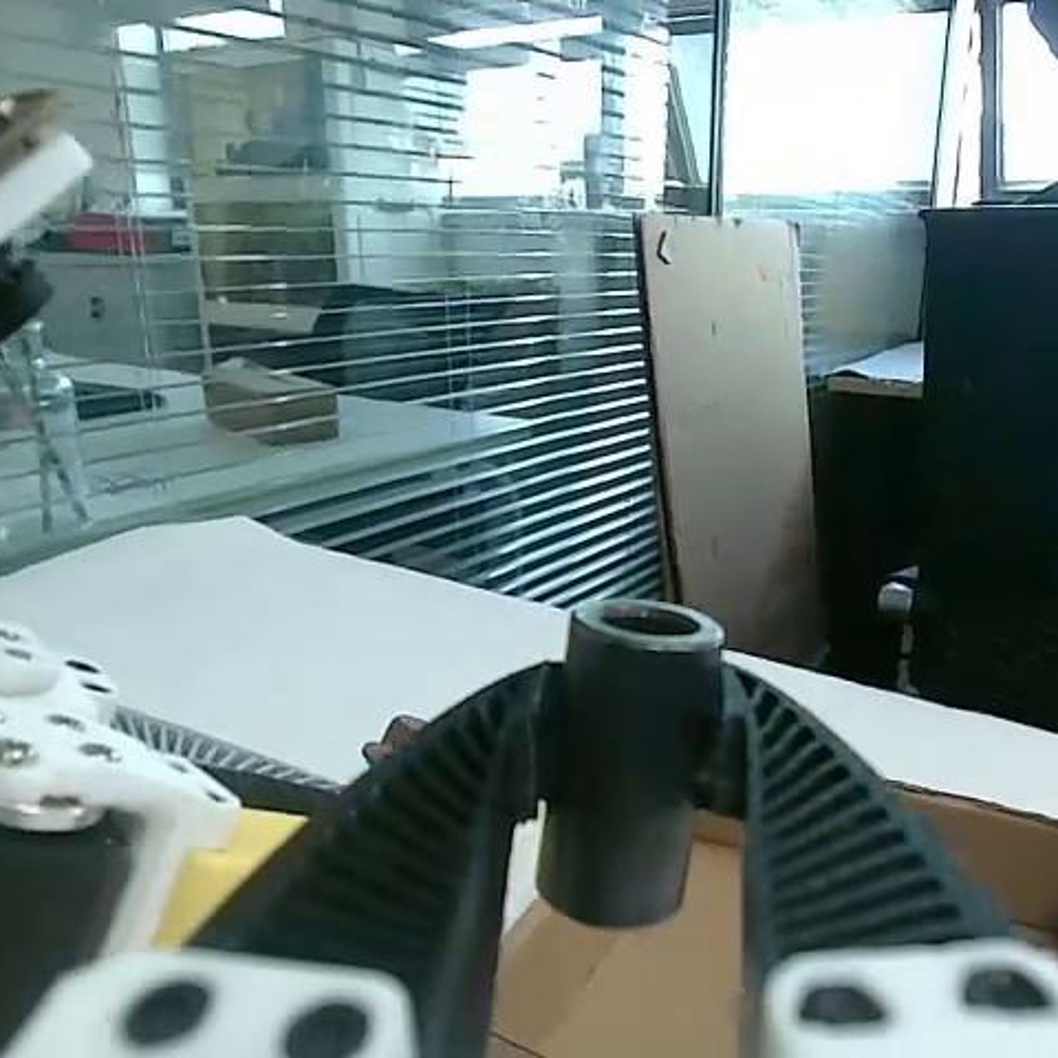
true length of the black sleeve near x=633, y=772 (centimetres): 4.0
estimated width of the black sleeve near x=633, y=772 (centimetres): 1.6
